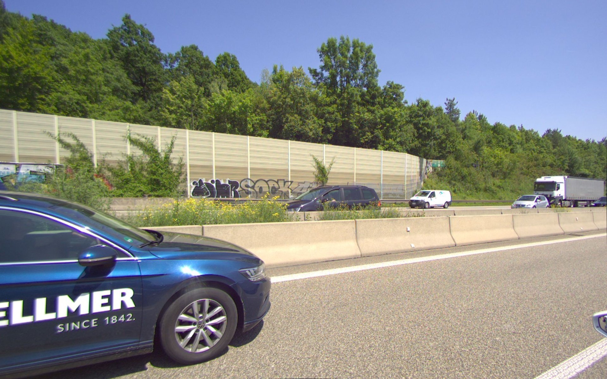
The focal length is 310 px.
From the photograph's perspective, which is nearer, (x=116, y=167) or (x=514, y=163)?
(x=116, y=167)

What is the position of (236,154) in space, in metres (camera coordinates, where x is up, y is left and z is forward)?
(3.05, 5.84, 26.28)

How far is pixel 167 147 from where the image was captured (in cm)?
2340

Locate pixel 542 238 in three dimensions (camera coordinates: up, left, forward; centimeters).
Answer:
(-151, -790, 1038)

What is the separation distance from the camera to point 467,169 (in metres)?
54.2

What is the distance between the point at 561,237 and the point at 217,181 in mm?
22021

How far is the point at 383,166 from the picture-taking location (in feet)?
117

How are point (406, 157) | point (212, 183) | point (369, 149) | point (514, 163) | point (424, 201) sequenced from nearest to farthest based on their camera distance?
point (212, 183) < point (424, 201) < point (369, 149) < point (406, 157) < point (514, 163)

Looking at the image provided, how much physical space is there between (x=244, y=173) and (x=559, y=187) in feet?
128

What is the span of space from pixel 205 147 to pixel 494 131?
79154 mm

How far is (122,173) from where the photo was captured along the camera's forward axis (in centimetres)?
2196

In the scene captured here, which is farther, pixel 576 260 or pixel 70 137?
pixel 70 137

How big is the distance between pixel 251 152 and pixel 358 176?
12540mm

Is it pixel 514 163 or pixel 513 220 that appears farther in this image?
pixel 514 163

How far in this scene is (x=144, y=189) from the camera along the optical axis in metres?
22.6

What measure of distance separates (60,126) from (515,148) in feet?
293

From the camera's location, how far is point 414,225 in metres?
8.41

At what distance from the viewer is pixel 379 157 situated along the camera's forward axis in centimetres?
3521

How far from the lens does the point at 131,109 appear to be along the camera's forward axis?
1234 inches

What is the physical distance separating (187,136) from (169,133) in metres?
1.29

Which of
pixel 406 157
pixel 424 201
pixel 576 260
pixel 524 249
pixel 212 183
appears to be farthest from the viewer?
pixel 406 157

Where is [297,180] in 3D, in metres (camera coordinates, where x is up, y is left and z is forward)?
(1.03, 0.80, 29.60)

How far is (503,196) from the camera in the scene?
53.4 m
